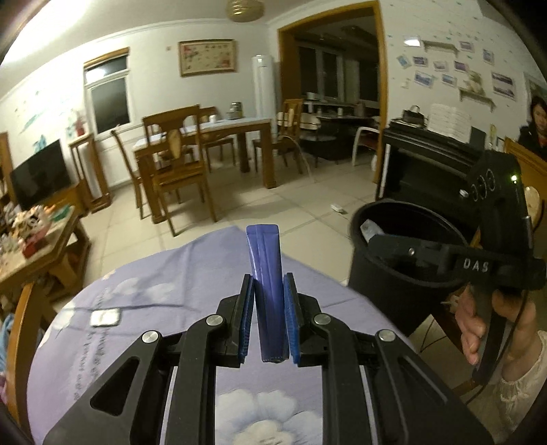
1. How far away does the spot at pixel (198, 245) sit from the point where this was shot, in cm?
That's 36.0cm.
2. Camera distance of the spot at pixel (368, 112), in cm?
Roughly 368.6cm.
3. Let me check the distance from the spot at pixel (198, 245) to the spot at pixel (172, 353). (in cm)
The distance is about 31.2cm.
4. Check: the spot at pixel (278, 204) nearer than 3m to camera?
Yes.
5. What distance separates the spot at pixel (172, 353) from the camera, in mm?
62mm.
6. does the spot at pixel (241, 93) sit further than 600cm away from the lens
No.
